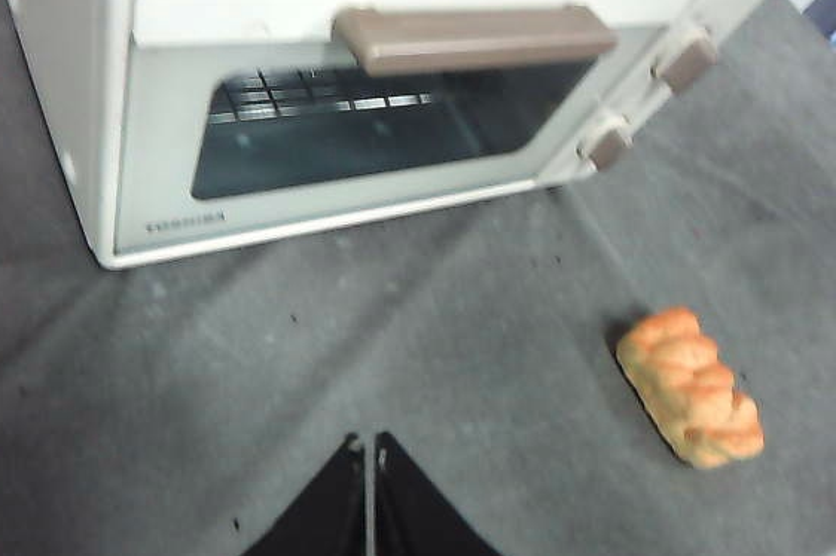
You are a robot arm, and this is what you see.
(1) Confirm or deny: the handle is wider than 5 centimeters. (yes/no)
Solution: no
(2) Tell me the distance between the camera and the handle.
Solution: 26.7 centimeters
